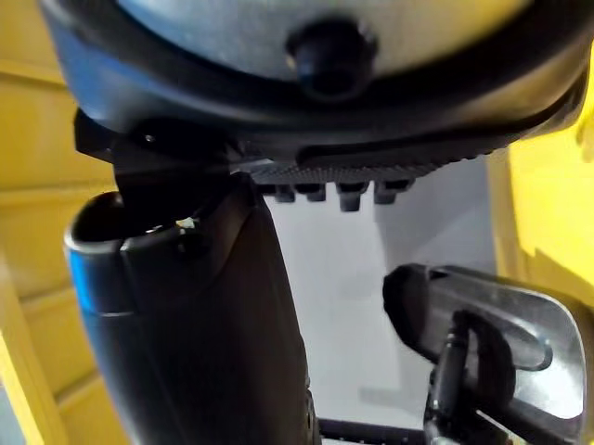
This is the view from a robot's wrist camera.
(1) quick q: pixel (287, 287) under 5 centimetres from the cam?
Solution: No.
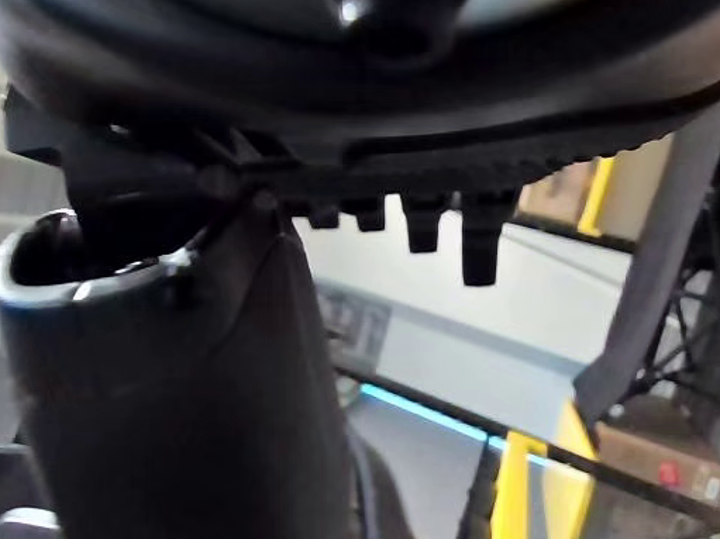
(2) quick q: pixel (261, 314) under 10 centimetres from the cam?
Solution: Yes.
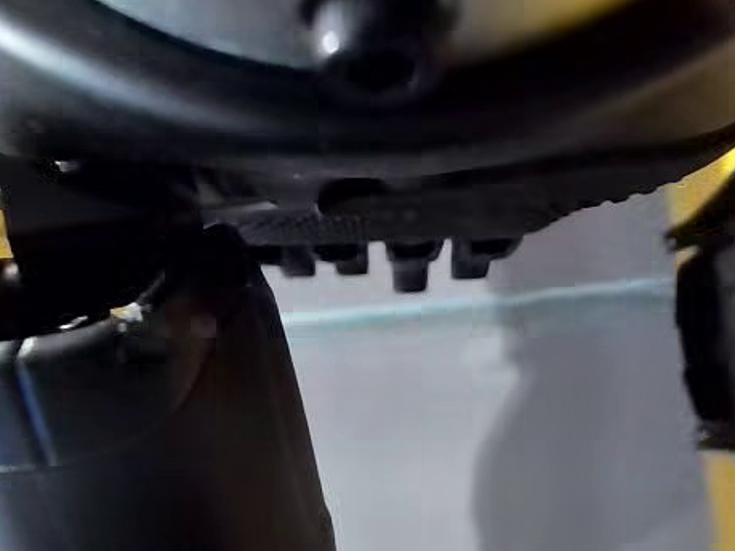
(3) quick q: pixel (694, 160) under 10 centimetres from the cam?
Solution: Yes.
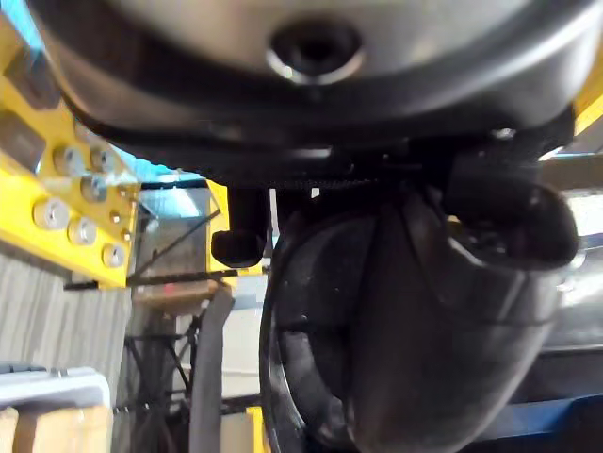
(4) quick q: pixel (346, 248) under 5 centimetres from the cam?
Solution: No.
